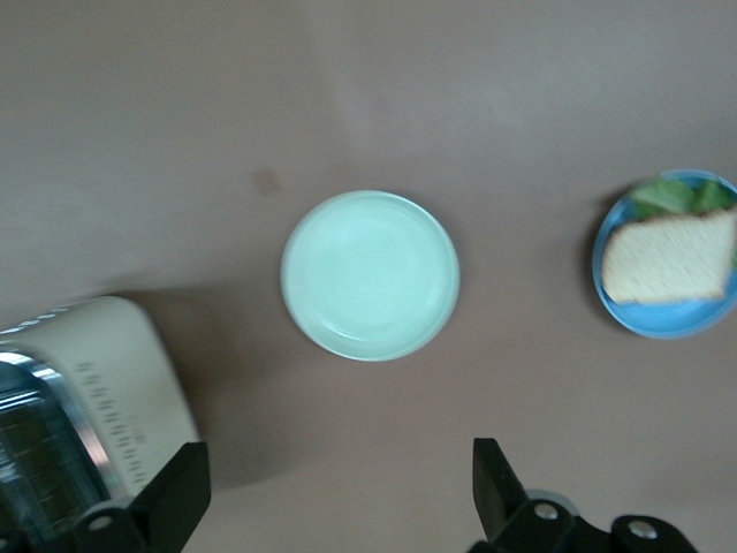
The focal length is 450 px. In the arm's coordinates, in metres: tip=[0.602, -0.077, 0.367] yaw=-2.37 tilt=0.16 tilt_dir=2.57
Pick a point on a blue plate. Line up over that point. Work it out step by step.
Blue plate: pixel (370, 262)
Where the gripper would land: (351, 258)
Gap right in the picture ≈ 0.022 m
Gap up in the picture ≈ -0.005 m
Picture right, in the arm's axes = (cos(yaw), sin(yaw)) = (cos(-2.37), sin(-2.37)) = (-0.717, -0.697)
Picture up, in the arm's axes = (-sin(yaw), cos(yaw)) = (0.697, -0.717)
Move = gap right * picture right + gap up * picture up = 0.022 * (-0.717, -0.697) + (-0.005) * (0.697, -0.717) = (-0.019, -0.012) m
Target = tip + move = (0.602, -0.077) + (-0.019, -0.012) = (0.583, -0.089) m
Length of the move = sqrt((-0.019)^2 + (-0.012)^2) = 0.022 m
Lined up before moving (within 0.02 m)? 0.022 >= 0.02, so no
